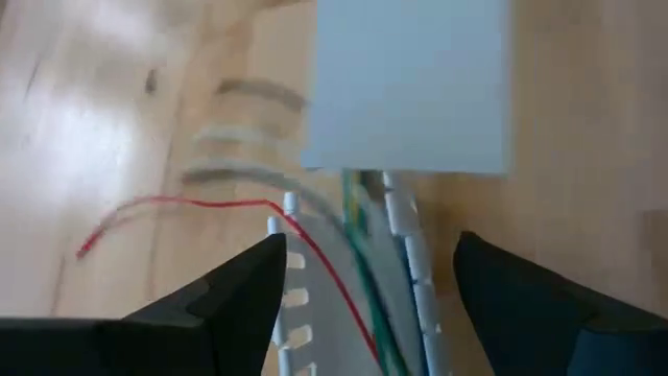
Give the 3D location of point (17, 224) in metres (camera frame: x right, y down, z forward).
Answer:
(-0.210, 0.022, 0.220)

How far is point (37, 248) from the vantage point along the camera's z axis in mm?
209

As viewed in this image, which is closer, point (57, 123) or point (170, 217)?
point (170, 217)

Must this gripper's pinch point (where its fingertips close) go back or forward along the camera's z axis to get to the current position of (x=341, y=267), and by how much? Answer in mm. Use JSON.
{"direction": "forward", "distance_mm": 39}

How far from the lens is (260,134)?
0.600 feet

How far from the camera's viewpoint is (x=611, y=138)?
5.32 inches

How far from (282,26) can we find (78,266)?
185 mm

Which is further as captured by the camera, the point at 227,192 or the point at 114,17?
the point at 114,17

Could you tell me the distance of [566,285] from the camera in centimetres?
7.0

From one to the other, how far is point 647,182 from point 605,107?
0.111 ft

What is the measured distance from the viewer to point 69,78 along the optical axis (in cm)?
24.2

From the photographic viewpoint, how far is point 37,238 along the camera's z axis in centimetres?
21.1

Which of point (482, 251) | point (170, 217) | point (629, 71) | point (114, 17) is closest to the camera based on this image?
point (482, 251)

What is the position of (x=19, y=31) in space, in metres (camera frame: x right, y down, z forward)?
(-0.259, -0.130, 0.274)

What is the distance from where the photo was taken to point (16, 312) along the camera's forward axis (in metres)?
0.200

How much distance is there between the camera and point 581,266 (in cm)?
12.7

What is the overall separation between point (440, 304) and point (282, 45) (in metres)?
0.160

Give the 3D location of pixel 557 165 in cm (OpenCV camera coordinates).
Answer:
(9.1, -1.0, 13.8)

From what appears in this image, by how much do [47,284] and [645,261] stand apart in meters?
0.297

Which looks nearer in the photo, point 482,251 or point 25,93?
point 482,251

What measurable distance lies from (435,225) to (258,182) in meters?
0.091

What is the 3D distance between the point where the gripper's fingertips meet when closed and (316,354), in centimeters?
6.0

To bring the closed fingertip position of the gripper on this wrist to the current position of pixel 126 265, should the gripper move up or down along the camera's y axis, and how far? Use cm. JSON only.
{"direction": "down", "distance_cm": 2.3}

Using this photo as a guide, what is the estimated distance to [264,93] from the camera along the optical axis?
0.621 feet

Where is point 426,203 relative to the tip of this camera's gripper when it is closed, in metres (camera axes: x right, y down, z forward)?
(0.029, -0.014, 0.039)

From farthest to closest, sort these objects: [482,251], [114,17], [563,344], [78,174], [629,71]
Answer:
[114,17]
[78,174]
[629,71]
[482,251]
[563,344]

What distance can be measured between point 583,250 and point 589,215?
0.014m
